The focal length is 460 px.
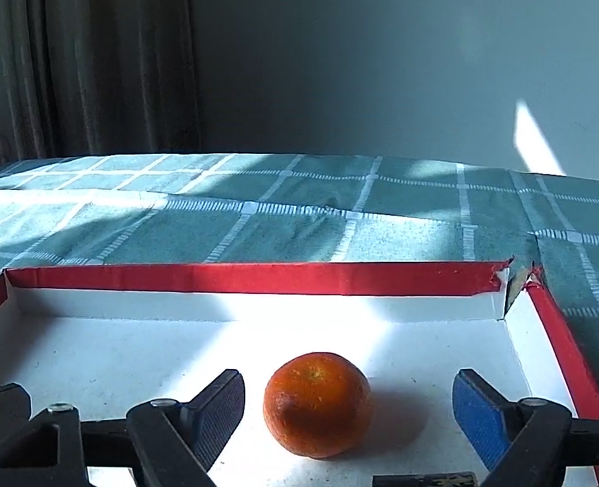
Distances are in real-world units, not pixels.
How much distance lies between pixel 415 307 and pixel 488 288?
4.2 cm

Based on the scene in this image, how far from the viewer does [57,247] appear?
374mm

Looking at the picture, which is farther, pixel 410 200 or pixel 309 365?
pixel 410 200

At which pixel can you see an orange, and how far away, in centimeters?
(318, 405), 17.0 centimeters

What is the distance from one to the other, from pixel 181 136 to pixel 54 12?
0.550 meters

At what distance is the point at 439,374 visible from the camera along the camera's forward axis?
21.6cm

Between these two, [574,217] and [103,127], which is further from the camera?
[103,127]

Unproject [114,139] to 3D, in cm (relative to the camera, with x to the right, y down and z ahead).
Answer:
(-46.9, -26.2, 110.8)

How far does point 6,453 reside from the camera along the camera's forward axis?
0.222ft

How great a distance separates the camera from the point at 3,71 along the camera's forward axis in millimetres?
757

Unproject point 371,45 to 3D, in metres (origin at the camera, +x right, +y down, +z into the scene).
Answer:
(0.154, -0.447, 0.991)

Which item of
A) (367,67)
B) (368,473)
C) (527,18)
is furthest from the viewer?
(367,67)

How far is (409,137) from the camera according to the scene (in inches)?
40.72

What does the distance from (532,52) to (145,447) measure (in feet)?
3.229

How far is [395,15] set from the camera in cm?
93.5

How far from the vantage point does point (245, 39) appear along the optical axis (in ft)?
3.748

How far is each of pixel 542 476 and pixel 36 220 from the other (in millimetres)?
484

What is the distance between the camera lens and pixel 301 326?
10.03 inches
